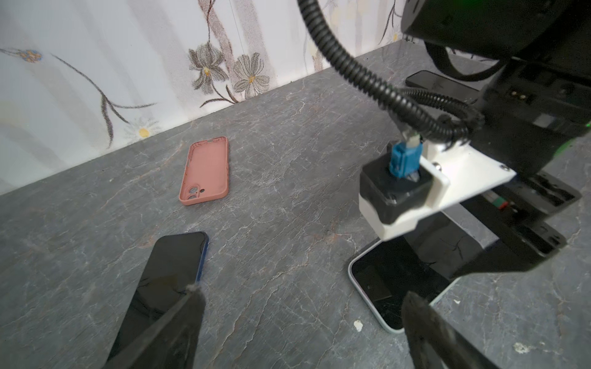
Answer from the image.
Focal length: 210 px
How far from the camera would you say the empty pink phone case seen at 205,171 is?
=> 36.9 cm
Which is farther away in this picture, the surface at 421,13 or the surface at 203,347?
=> the surface at 203,347
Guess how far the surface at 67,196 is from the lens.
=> 36.4 cm
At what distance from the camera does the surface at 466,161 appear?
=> 13.6 cm
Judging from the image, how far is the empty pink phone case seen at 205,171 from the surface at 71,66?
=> 30.1 cm
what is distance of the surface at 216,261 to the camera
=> 26.5 cm
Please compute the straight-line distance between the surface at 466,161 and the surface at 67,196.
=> 57.1 cm
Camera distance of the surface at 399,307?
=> 20.7 cm
